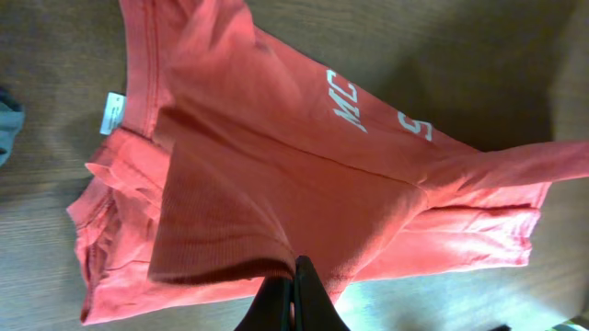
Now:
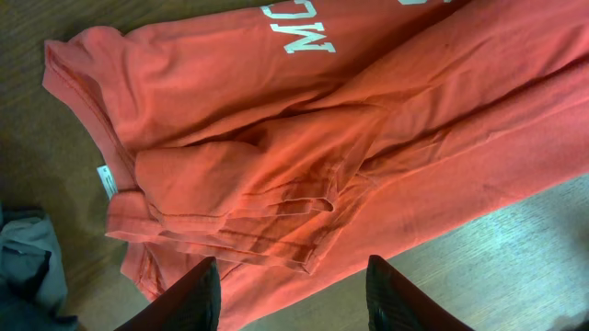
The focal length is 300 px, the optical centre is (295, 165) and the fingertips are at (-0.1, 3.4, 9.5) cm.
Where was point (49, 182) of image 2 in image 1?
[40, 73]
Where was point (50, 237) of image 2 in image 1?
[13, 133]
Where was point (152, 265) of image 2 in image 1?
[107, 214]
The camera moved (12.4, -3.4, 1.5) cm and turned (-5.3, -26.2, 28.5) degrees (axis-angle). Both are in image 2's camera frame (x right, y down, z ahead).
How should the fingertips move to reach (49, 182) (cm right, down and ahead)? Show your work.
Same point in image 1: (40, 73)
Lens distortion: small
Corrected for the turn = (40, 73) rotated by (5.3, 26.2, -28.5) degrees = (199, 144)
Parallax in x = 199 - 49 = 150 px
Pixels from centre = 199 - 295 = -96 px
Depth = (focal length * move right - pixels from centre * move ahead) / parallax = (300 * 12.4 - (-96) * 1.5) / 150 = (3720 - (-144)) / 150 = 3864 / 150 = 25.8 cm
Right of the camera ~ -21.5 cm
Down from the camera ~ 1.4 cm
Offset = (right, down, depth) - fingertips = (-21.5, 1.4, 25.8) - (-0.1, 3.4, 9.5) = (-21.4, -2.0, 16.3) cm
Is that point where the fingertips would close? no
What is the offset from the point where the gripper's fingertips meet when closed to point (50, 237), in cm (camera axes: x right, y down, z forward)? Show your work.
Same point in image 1: (13, 133)
Lens distortion: small
Corrected for the turn = (13, 133) rotated by (5.3, 26.2, -28.5) degrees = (207, 193)
Parallax in x = 207 - 50 = 157 px
Pixels from centre = 207 - 295 = -88 px
Depth = (focal length * move right - pixels from centre * move ahead) / parallax = (300 * 12.4 - (-88) * 1.5) / 157 = (3720 - (-132)) / 157 = 3852 / 157 = 24.5 cm
Right of the camera ~ -20.3 cm
Down from the camera ~ 5.9 cm
Offset = (right, down, depth) - fingertips = (-20.3, 5.9, 24.5) - (-0.1, 3.4, 9.5) = (-20.2, 2.5, 15.0) cm
Is that point where the fingertips would close? no
